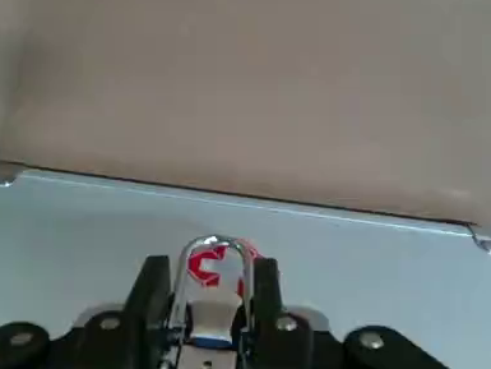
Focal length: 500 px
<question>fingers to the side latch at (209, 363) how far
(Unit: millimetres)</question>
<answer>27 millimetres.</answer>
